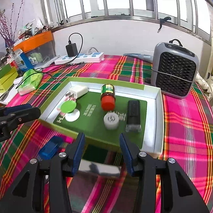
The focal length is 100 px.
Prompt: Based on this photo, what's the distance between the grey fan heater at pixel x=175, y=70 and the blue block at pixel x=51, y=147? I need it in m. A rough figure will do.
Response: Around 0.28 m, point to point.

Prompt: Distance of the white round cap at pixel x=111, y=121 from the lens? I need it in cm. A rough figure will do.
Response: Around 17 cm.

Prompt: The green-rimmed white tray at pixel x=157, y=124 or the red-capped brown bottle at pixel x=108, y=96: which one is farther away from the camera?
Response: The red-capped brown bottle is deeper.

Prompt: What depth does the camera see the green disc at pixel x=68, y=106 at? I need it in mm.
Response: 186 mm from the camera.

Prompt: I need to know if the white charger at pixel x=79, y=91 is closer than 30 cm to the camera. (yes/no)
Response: yes

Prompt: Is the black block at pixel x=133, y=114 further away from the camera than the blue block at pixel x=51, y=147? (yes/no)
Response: yes

